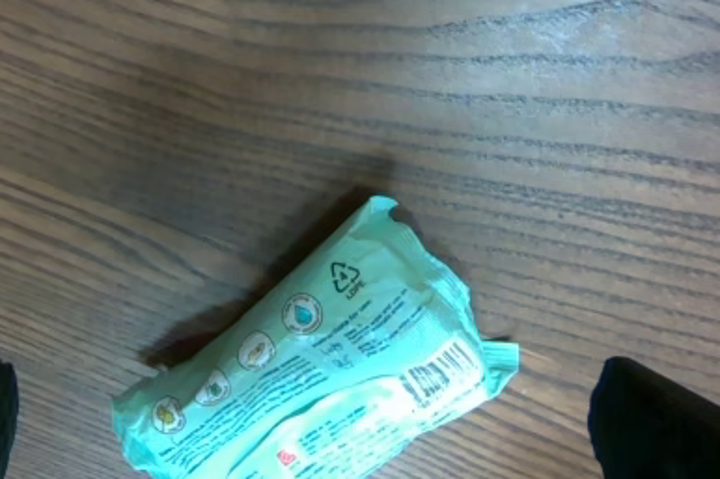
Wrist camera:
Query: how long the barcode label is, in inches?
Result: 0.9 inches
